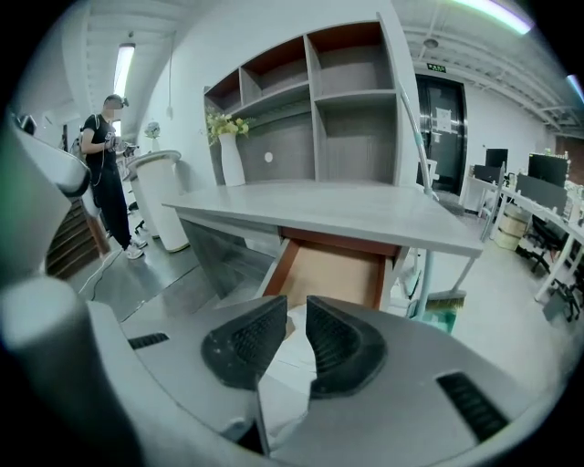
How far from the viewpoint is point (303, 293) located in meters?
0.25

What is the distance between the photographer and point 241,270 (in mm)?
757

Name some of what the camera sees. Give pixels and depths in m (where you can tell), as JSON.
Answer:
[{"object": "person", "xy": [110, 172]}, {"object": "drawer", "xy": [334, 274], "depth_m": 0.260}, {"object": "paper", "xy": [294, 352]}]

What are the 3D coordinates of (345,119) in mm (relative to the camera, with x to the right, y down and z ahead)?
(187, -416, 420)

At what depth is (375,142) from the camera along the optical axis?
1.346 ft

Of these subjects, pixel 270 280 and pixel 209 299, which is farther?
pixel 209 299

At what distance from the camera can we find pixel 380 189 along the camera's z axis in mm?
319

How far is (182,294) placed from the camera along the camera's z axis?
26.35 inches

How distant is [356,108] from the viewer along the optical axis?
0.38m

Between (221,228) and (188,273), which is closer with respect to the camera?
(221,228)

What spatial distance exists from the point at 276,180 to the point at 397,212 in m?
0.58

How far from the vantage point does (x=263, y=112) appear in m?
0.52

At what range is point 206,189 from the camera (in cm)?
68.1

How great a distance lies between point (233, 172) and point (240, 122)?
24.3 centimetres

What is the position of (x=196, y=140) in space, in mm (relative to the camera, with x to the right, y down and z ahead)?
(-803, -736, 860)

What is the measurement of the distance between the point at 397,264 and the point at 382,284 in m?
0.04

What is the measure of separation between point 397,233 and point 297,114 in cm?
61.8
